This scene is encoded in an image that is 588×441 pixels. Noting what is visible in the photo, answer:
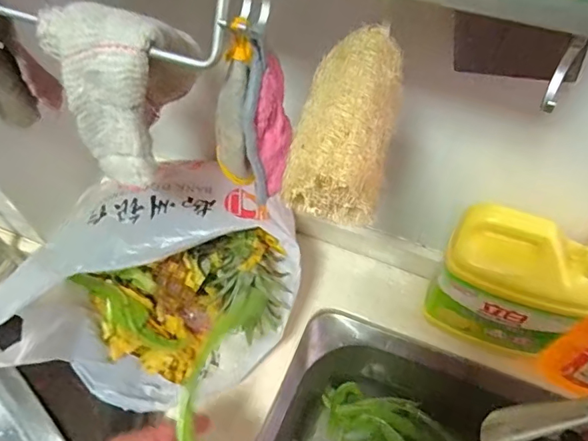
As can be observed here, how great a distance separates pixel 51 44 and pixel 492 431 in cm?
40.5

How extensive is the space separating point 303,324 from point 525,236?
296 mm

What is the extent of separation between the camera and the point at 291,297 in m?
0.532

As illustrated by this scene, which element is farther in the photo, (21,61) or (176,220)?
(176,220)

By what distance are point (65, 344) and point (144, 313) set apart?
0.285 feet

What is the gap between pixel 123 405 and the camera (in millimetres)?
500

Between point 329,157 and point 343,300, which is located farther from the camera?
point 343,300

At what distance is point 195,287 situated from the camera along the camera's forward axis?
55.2cm

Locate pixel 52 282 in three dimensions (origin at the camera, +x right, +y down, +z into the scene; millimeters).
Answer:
(-225, 58, 450)

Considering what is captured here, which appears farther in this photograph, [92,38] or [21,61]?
[21,61]

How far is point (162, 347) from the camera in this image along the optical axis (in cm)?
55.7

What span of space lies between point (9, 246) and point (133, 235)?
24.0 centimetres

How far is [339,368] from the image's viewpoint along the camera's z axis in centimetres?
74.3

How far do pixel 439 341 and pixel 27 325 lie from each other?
18.44 inches

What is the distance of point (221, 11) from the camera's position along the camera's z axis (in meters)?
0.290

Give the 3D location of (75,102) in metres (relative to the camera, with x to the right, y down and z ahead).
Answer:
(-0.157, -0.084, 0.345)

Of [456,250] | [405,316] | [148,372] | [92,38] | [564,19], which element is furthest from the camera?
[405,316]

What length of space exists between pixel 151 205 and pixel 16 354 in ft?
0.597

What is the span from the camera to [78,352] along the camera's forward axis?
50.9 centimetres

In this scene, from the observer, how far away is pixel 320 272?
0.652 metres

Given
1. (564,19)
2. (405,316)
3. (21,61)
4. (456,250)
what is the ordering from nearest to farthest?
(564,19) → (21,61) → (456,250) → (405,316)

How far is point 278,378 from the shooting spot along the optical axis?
580mm

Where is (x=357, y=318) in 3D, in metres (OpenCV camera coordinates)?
(0.082, 0.128, 0.632)
